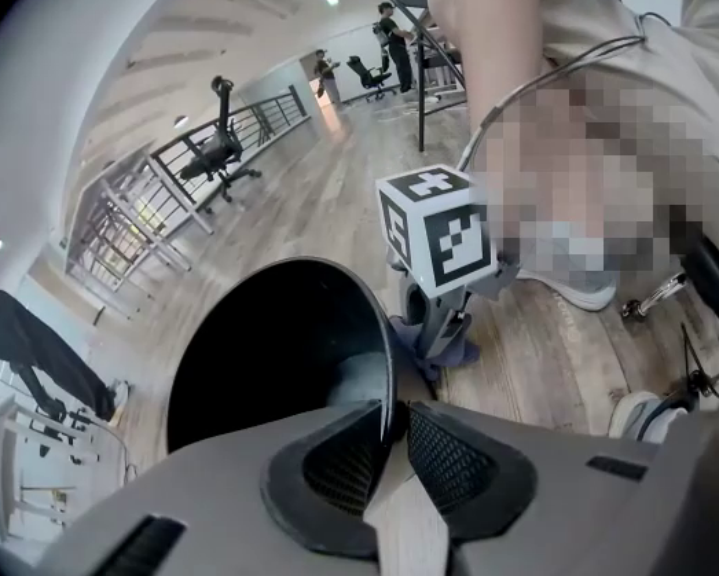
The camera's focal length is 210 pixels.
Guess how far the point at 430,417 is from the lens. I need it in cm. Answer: 8.6
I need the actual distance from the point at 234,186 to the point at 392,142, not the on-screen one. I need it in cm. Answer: 194.8
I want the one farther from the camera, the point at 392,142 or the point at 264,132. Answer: point at 264,132
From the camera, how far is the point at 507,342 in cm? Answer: 27.9
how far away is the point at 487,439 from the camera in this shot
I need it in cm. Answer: 5.6
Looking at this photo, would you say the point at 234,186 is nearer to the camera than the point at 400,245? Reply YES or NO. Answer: NO
